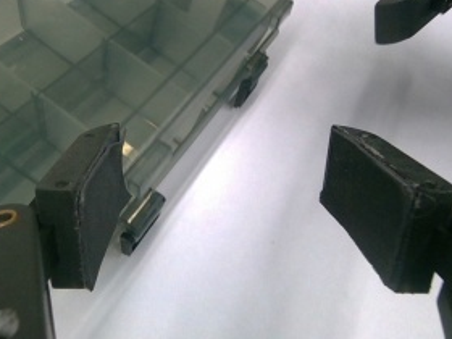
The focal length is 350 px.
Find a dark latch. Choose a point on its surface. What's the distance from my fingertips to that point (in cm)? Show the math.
Where the fingertips would meet: at (220, 151), depth: about 11.2 cm
Dark latch: at (141, 220), depth: about 15.0 cm
Ahead = object depth - fingertip depth = 15.0 - 11.2 = 3.8 cm
Right of the fingertips: about -3.0 cm
Down from the fingertips: about 3.0 cm
Distance = sqrt(ahead^2 + right^2 + down^2) = sqrt(3.8^2 + (-3.0)^2 + 3.0^2) = 5.7 cm
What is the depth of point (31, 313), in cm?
4.9
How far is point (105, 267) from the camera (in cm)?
16.7
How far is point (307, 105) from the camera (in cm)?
25.1
